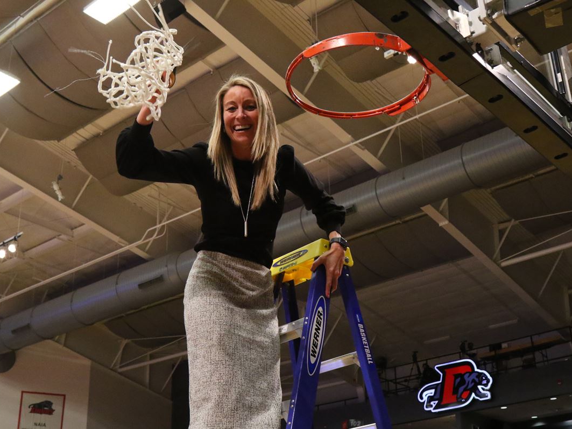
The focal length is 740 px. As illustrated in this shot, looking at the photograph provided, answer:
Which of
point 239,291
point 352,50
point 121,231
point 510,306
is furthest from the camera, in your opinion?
point 510,306

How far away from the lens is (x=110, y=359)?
1923 cm

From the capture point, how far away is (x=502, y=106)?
3.95m

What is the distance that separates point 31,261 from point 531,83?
14.2 metres

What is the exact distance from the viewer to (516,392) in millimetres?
14935

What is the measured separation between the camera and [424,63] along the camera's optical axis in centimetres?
400

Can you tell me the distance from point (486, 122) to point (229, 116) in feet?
34.1

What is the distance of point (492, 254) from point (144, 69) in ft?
37.4

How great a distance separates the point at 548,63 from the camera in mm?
4566

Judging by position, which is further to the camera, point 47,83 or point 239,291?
point 47,83

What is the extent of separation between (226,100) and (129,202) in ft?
38.2

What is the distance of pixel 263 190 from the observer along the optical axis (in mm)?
2337

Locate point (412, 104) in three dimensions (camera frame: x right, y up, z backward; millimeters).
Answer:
(912, 793, -5363)

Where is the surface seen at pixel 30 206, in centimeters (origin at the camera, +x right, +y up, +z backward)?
(-499, 15, -1427)

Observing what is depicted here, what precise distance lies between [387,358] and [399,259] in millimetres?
5974

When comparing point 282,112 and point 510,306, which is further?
point 510,306

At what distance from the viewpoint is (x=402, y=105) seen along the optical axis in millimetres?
5305

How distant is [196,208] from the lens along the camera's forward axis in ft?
45.0

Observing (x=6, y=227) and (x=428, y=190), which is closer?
(x=428, y=190)

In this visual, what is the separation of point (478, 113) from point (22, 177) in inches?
289

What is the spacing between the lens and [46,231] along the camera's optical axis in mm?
15264

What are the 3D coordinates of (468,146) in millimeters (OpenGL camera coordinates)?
(2585, 962, -10621)

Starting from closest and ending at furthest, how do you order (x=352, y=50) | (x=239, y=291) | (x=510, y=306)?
(x=239, y=291)
(x=352, y=50)
(x=510, y=306)
